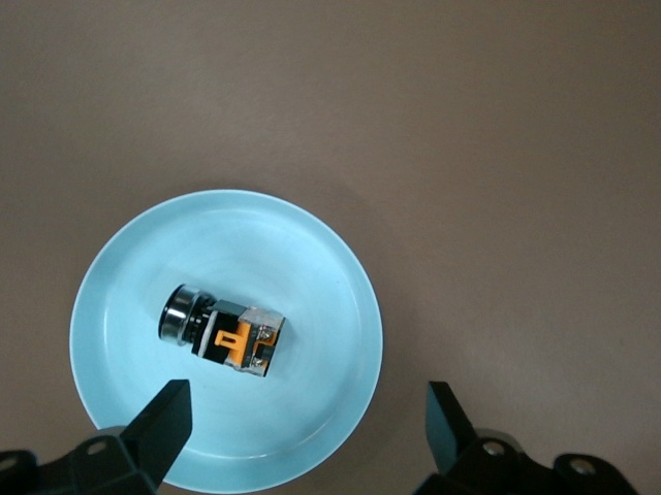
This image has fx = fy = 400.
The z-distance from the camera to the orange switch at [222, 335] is 22 centimeters.
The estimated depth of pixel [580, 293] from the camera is 27 centimeters.
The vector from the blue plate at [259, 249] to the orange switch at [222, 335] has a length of 6 centimeters.
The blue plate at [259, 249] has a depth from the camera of 25 centimeters.
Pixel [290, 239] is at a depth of 25 centimeters.
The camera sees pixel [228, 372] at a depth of 26 centimeters.
